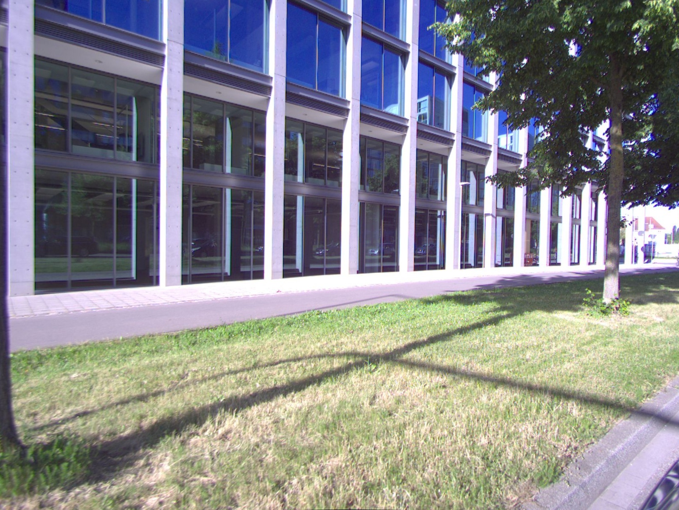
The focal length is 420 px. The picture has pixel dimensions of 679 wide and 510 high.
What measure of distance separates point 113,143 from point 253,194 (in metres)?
5.21

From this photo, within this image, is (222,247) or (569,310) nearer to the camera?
(569,310)

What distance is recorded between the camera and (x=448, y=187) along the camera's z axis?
22854 mm

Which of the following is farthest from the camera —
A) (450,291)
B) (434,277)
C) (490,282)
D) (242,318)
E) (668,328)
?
(434,277)

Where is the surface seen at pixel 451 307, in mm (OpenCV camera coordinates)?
(2474, 1113, 9202)

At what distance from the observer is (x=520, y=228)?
27.5 metres

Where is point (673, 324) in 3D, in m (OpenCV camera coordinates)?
(5.84, 1.16, 7.19)

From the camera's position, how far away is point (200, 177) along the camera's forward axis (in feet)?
51.5

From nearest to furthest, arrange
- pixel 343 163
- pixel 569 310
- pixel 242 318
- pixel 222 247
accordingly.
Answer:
pixel 242 318 → pixel 569 310 → pixel 343 163 → pixel 222 247

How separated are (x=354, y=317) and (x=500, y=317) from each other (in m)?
2.83

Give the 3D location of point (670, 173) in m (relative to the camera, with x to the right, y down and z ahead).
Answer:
(13.44, -3.19, 16.64)

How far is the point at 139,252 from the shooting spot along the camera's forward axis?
1610 cm

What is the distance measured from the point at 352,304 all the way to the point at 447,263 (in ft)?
45.5

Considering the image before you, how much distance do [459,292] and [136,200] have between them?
11105mm

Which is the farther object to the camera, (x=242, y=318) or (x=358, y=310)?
(x=358, y=310)

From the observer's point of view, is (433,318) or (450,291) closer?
(433,318)

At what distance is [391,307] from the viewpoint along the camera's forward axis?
9617 mm

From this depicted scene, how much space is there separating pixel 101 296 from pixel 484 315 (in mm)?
9321

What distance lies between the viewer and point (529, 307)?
30.6 ft

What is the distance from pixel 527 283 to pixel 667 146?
674 cm

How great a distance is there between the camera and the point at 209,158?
26.3 meters

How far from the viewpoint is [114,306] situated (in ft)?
32.1

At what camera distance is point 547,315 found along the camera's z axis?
26.8 feet
